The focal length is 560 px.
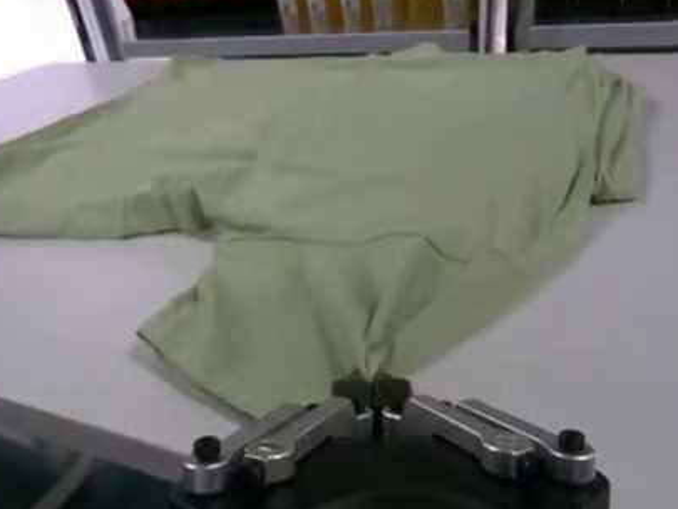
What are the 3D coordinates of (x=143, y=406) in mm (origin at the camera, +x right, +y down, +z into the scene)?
(-89, 69, 253)

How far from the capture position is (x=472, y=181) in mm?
385

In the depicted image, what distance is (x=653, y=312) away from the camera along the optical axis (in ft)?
0.865

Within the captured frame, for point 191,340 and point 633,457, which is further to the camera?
point 191,340

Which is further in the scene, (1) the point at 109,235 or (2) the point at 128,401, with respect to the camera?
(1) the point at 109,235

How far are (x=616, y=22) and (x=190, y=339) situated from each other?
997 millimetres

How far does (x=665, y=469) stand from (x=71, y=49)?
265.1 cm

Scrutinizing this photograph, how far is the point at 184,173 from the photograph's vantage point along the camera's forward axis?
1.461 ft

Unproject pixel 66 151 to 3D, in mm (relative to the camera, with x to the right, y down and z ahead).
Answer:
(-269, -101, 557)

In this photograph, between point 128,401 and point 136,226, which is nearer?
point 128,401

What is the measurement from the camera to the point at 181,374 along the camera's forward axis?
267 mm

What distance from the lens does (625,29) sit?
0.959 metres

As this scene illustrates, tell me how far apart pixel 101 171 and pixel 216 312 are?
276 mm

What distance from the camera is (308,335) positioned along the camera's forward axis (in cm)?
26.9

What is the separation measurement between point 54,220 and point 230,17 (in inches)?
39.88

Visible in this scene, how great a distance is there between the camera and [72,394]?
0.872 ft

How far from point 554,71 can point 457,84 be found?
9.8 centimetres

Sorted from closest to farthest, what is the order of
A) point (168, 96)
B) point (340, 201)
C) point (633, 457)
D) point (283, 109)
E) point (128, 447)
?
point (633, 457) < point (128, 447) < point (340, 201) < point (283, 109) < point (168, 96)

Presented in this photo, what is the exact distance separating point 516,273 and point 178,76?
59.4cm

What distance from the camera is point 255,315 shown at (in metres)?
0.277

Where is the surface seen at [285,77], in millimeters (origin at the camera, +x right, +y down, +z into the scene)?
(-64, -212, 676)

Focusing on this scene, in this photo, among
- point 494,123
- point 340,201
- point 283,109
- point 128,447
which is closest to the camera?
point 128,447

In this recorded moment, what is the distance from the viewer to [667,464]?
0.196 metres
